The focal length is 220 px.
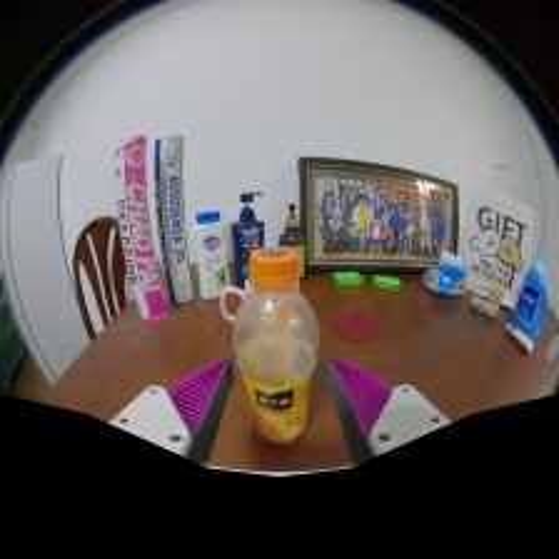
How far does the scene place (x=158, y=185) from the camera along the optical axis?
0.382 m

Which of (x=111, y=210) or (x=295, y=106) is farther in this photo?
(x=111, y=210)

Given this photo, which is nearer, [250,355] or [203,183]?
[250,355]

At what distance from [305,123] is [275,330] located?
70.0cm

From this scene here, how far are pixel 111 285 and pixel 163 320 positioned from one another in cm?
43.1

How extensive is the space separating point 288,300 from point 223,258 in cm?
39.4

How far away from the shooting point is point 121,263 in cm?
61.5

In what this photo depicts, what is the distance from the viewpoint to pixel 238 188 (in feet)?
2.172

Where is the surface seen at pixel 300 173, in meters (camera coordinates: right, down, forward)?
(0.058, -0.307, 0.585)

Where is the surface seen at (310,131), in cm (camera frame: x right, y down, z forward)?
(9.7, -47.8, 58.5)

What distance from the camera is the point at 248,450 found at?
186 millimetres

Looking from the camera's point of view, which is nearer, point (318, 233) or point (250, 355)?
point (250, 355)

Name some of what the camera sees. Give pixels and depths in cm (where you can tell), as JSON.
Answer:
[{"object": "clear plastic bottle", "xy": [273, 363]}, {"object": "wooden chair", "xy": [96, 263], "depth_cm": 58.2}, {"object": "brown wooden table", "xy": [150, 350], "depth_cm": 33.1}]

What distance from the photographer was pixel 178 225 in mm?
429

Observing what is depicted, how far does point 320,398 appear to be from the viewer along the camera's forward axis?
26.0cm

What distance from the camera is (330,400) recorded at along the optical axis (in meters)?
0.254

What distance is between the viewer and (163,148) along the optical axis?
1.146 feet

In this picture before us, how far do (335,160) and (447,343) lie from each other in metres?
0.563
